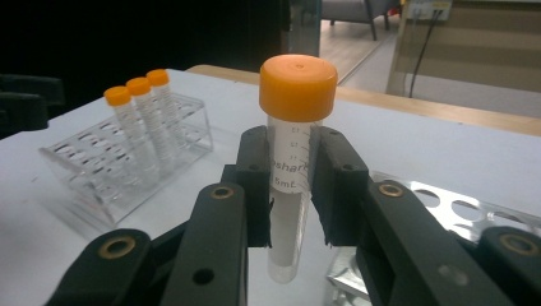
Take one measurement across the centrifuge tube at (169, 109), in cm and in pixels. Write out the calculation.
Real size ≈ 9.5 cm
Endpoints: (155, 70), (184, 147)
Apparent size = √((184 - 155)² + (147 - 70)²) = 82 px
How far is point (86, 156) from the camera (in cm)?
26.4
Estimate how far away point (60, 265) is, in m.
0.248
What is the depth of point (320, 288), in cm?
21.9
